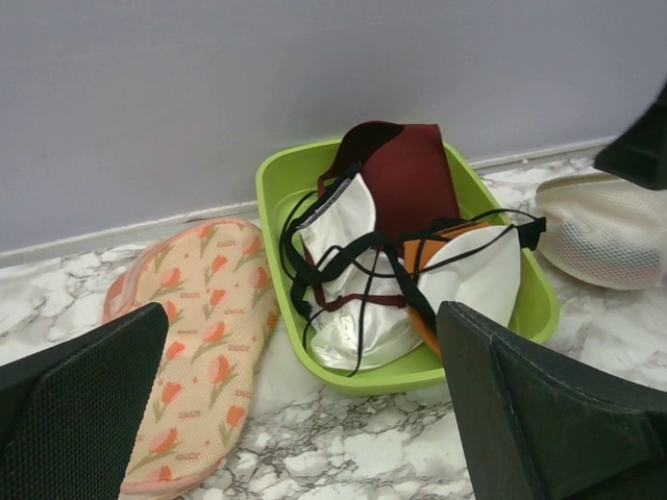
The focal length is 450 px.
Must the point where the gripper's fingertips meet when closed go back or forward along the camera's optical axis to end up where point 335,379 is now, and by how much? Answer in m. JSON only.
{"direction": "forward", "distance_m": 0.247}

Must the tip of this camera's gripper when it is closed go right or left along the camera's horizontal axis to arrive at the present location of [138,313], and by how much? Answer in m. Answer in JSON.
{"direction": "left", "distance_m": 0.046}

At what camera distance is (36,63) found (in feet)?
1.47

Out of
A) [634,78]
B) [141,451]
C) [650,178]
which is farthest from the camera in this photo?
[634,78]

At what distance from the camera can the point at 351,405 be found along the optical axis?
0.46 metres

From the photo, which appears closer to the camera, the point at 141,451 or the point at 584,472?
the point at 584,472

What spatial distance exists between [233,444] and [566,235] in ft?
1.42

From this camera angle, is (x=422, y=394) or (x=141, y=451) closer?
(x=141, y=451)

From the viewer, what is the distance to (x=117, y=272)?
0.57m

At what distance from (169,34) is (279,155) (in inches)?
7.62

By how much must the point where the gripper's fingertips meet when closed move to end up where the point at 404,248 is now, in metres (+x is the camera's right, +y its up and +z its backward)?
(0.084, 0.022, -0.320)

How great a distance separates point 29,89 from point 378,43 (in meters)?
0.39

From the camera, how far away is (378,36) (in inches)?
21.23

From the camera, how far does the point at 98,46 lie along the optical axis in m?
0.45

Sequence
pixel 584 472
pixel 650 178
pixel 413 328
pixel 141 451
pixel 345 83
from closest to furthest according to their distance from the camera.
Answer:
pixel 584 472
pixel 650 178
pixel 141 451
pixel 413 328
pixel 345 83

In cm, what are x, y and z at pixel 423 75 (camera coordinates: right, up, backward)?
(11.8, 22.9, -59.7)

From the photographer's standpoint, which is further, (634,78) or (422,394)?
(634,78)

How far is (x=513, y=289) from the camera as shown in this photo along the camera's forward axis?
0.49 m

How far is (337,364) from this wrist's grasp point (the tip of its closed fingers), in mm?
330

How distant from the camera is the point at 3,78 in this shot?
44.9 cm

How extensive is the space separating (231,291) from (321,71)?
0.936 feet

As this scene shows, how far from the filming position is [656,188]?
338 mm

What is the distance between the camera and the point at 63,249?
1.947 ft

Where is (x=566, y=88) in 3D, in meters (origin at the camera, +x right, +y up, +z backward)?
(0.350, 0.244, -0.686)

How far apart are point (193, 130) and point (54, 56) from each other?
0.16 meters

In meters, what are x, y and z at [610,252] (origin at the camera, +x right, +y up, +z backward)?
(0.313, -0.003, -0.514)

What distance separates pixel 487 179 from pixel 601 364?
0.32 metres
